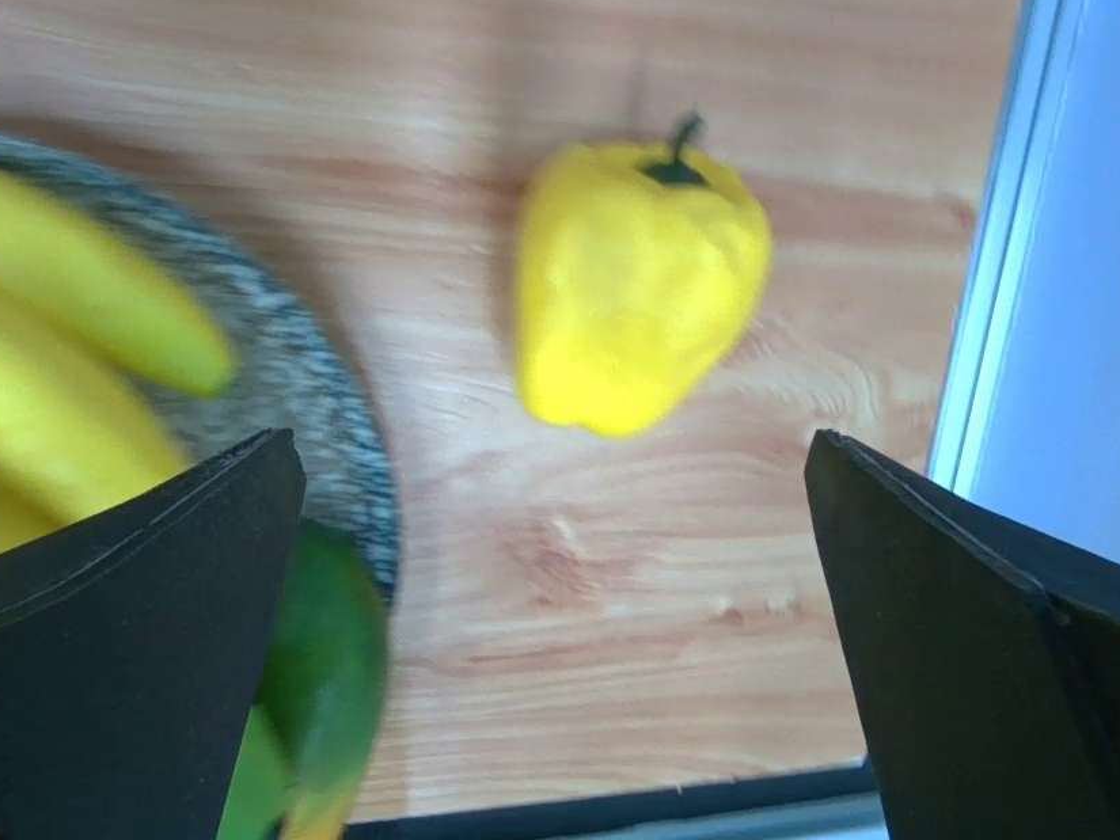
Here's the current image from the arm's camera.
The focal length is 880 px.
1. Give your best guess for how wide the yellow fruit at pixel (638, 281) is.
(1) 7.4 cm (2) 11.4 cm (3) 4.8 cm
1
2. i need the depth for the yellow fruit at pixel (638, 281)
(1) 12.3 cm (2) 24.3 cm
2
